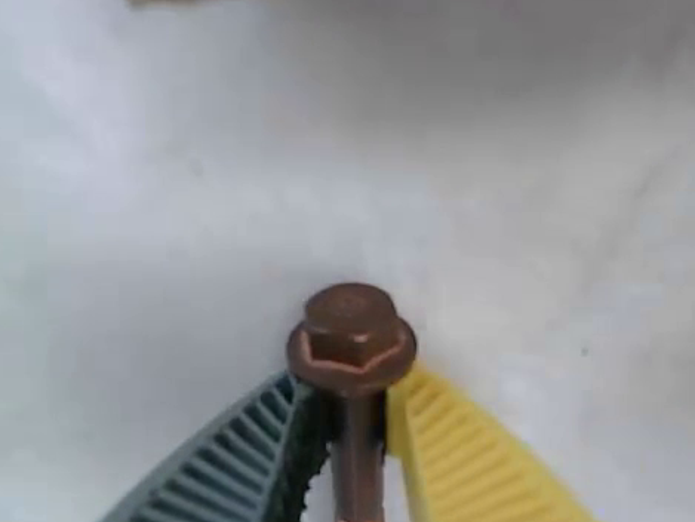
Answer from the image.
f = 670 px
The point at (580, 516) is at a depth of 3.4 in.
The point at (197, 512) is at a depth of 3.5 in.
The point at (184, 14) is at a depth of 4.0 in.
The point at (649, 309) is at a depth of 4.7 in.
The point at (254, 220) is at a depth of 4.5 in.
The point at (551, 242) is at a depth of 4.5 in.
